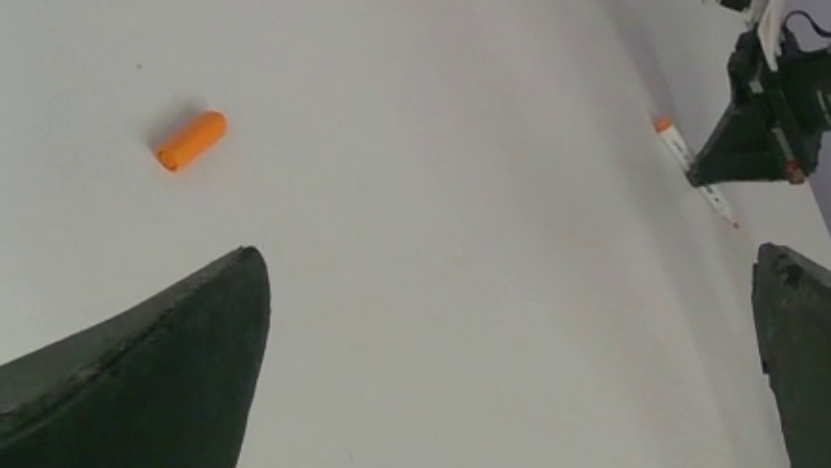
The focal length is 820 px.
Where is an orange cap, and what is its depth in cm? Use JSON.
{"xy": [198, 136], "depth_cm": 33.3}
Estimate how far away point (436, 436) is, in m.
0.375
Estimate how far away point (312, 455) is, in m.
0.327
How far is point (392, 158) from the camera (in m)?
0.418
